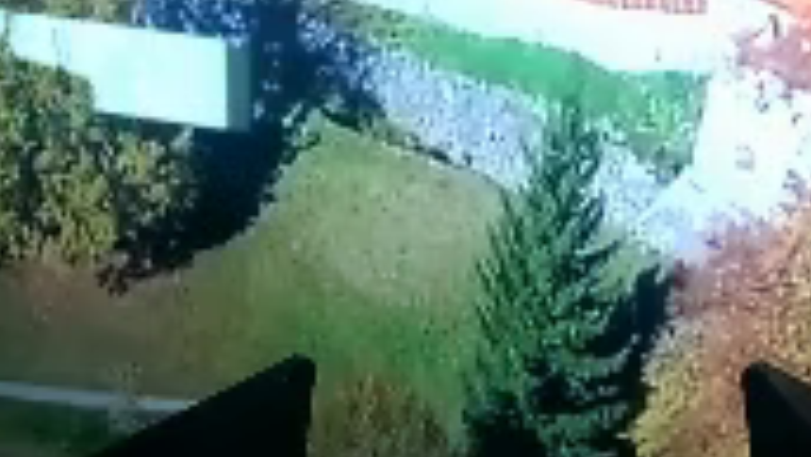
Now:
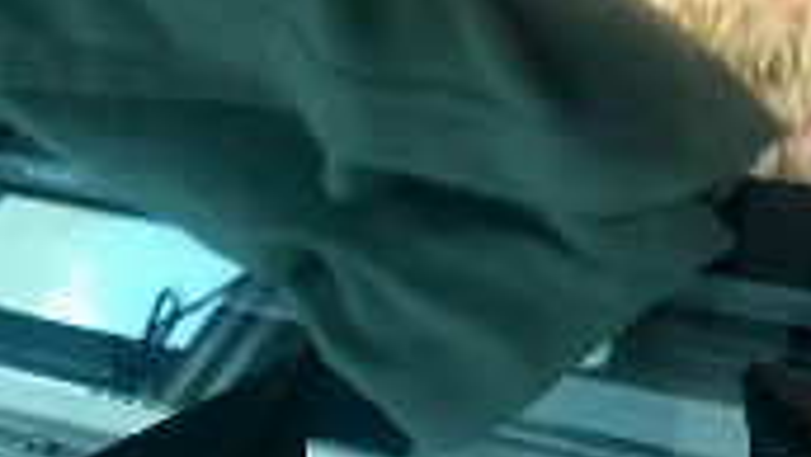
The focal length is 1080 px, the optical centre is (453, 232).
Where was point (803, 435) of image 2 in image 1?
on the gripper
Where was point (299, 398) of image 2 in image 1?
on the gripper
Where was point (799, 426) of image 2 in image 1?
on the gripper
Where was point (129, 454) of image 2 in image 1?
on the gripper
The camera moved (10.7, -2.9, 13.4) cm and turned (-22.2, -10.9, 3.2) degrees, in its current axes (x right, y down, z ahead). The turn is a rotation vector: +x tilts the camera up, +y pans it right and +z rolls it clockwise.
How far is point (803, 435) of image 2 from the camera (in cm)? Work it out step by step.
Match in image 1: it moves with the camera, so can't triangulate
Estimated depth ≈ 14.0 cm
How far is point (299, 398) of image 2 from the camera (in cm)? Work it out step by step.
Match in image 1: it moves with the camera, so can't triangulate
Estimated depth ≈ 15.8 cm
